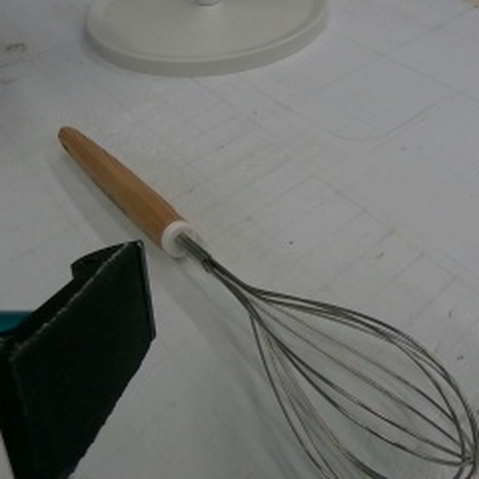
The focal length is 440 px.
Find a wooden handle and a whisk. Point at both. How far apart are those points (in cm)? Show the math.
Wooden handle: pixel (136, 198), depth: about 20.8 cm
Whisk: pixel (372, 400), depth: about 16.6 cm
Difference in the image plane: about 13.4 cm
Depth difference = 20.8 - 16.6 = 4.2 cm
Distance = sqrt(difference in the image plane^2 + depth difference^2) = sqrt(13.4^2 + 4.2^2) = 14.0 cm
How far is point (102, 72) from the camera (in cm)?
32.6
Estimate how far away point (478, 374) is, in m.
0.171
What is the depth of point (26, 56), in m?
0.346
